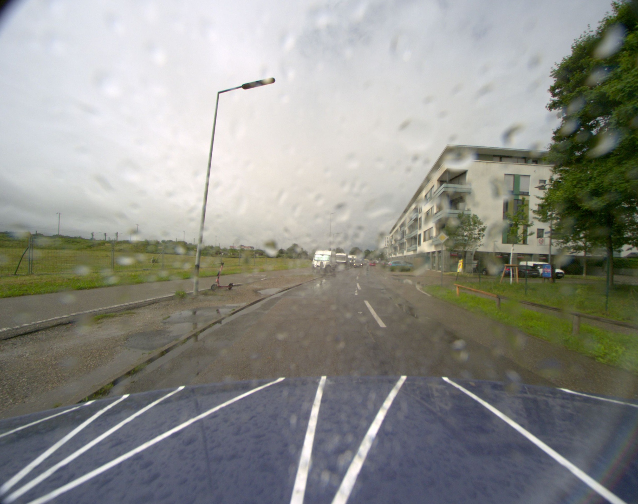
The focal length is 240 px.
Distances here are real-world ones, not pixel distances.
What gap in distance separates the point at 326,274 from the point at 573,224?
58.5 ft

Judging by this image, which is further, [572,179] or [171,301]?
[572,179]

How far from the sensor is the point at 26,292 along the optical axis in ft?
24.5

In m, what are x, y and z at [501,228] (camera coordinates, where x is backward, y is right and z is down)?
(-32.95, 25.78, -3.29)

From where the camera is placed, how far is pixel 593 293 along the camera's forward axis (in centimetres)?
1321

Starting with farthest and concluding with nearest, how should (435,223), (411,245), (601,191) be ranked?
1. (411,245)
2. (435,223)
3. (601,191)

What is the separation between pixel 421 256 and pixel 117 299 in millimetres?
52286

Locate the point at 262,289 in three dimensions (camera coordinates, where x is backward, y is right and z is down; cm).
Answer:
(-1172, -280, 190)

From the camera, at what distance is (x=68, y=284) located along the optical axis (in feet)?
29.5

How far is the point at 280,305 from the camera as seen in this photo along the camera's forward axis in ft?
27.0

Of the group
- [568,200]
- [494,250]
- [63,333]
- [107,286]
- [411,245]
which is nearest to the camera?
[63,333]

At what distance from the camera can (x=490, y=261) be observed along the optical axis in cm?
3284

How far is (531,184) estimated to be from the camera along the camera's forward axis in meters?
33.4

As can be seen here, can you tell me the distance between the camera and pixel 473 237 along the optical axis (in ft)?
87.7

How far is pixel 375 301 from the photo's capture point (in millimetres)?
8653

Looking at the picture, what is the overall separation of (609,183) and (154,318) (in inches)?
640

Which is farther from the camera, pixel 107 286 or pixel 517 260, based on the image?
pixel 517 260

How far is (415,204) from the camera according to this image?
2250 inches

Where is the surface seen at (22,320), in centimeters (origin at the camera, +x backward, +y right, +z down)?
(-505, -620, 143)

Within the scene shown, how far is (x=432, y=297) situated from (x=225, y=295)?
9076mm

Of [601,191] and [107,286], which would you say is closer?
[107,286]

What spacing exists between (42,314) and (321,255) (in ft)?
72.7

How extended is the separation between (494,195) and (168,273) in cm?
3969
